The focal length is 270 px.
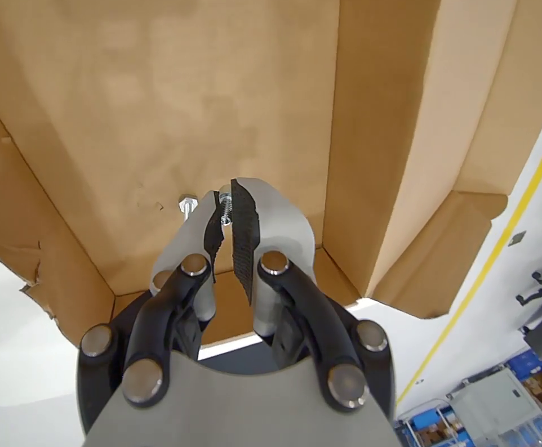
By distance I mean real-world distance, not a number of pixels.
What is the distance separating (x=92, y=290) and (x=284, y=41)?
0.222 meters

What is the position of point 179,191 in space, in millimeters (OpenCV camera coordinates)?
(-68, -23, 192)

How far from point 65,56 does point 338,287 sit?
0.247m

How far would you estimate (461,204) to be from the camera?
1.046 ft

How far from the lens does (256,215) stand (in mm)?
105

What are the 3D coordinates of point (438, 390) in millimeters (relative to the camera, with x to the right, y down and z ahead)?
(2730, 2743, 4704)

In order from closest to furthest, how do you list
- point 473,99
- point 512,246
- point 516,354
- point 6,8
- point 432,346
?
point 6,8, point 473,99, point 512,246, point 432,346, point 516,354

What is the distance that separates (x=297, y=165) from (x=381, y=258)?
0.092m

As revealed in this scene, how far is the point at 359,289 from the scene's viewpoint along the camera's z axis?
9.24 inches

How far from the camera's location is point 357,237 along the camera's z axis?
215 mm

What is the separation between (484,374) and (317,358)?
6487 millimetres

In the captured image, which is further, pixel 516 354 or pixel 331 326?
pixel 516 354

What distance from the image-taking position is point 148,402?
54mm

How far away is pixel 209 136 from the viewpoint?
172 millimetres

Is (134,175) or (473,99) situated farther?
(473,99)

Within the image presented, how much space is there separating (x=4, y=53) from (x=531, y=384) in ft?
22.874

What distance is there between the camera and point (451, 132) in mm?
209

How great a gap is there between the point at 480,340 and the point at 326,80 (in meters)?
4.457

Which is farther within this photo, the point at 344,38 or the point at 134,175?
the point at 134,175

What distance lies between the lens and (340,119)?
0.182 meters

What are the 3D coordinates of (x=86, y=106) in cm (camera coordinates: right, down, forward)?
(-10.6, -6.6, 14.0)

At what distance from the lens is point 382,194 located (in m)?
0.173

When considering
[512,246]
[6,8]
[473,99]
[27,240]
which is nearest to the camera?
[6,8]
